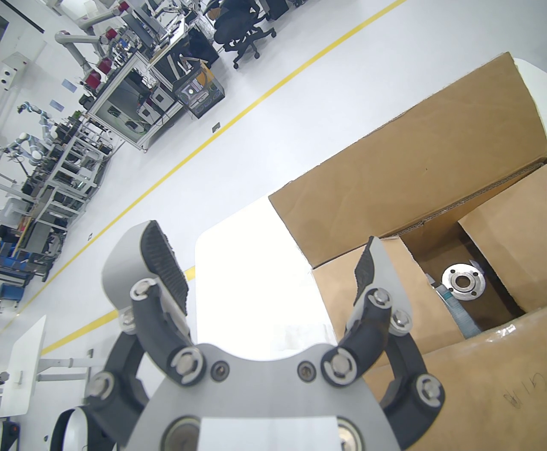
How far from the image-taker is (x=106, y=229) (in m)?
2.744

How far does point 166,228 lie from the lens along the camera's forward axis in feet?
6.442

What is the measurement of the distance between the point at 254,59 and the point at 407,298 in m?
3.161

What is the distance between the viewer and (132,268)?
3.32 inches

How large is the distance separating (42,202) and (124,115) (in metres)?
2.447

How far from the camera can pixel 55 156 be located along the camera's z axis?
3.438 m

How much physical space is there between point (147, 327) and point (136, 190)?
125.40 inches

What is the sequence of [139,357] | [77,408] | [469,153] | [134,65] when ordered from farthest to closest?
[134,65], [77,408], [469,153], [139,357]

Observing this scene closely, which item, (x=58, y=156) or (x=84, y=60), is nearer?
(x=84, y=60)

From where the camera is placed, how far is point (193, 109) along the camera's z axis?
8.109 feet

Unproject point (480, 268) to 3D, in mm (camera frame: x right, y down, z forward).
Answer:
(346, 68, 305)

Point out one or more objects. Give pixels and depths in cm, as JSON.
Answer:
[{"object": "metal flange", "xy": [463, 282], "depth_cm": 30.9}]

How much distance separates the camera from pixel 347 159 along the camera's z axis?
236 mm

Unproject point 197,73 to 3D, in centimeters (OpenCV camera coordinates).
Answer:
(-77.7, -173.1, 223.3)

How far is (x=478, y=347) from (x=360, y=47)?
2.186 m

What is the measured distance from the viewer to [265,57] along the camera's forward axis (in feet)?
7.584

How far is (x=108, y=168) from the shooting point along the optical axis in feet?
12.608

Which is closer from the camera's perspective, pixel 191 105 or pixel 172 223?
pixel 172 223
